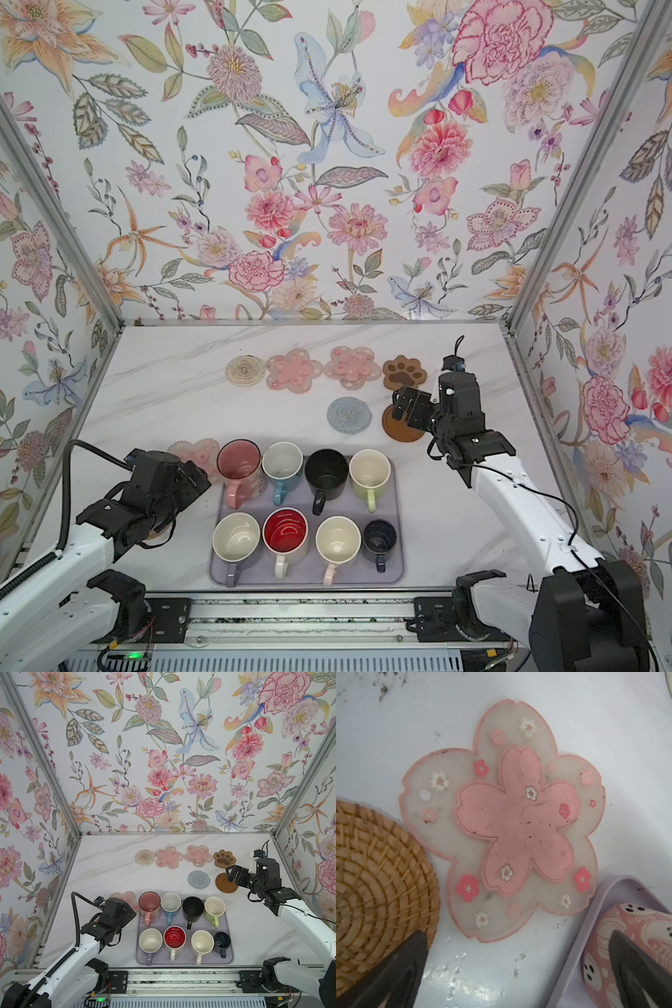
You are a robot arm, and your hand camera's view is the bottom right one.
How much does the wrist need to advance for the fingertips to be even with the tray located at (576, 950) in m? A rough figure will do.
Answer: 0.03
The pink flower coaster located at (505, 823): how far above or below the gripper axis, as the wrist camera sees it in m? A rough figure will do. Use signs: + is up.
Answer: 0.04
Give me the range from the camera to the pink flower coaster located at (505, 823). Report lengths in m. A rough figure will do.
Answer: 0.13
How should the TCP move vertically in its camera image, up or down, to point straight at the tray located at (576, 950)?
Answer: down
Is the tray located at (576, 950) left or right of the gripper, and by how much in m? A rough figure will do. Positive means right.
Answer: 0.05
